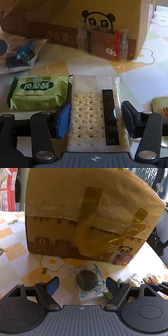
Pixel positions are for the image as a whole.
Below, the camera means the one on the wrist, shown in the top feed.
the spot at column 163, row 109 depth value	0.163 m.
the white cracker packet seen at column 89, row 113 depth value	0.122 m.
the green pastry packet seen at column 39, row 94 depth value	0.180 m.
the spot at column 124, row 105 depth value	0.119 m.
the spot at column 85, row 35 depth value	0.235 m.
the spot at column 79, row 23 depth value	0.228 m.
